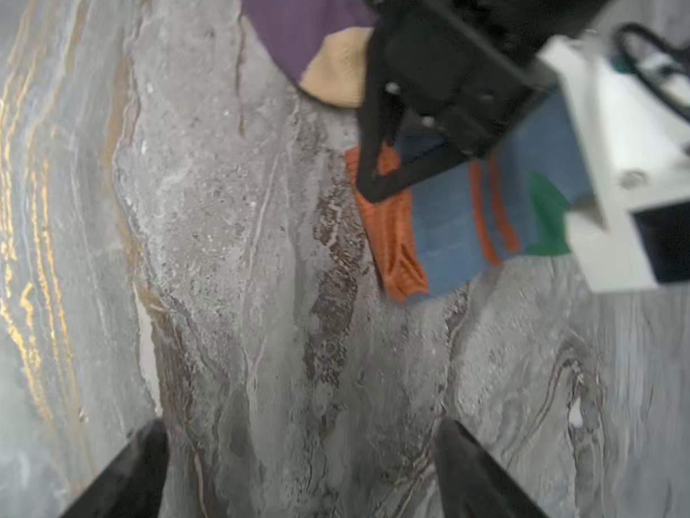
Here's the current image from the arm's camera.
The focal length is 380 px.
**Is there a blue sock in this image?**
yes

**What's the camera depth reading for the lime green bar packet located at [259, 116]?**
not visible

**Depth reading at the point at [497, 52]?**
roughly 111 millimetres

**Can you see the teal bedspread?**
no

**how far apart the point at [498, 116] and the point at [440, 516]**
roughly 236 millimetres

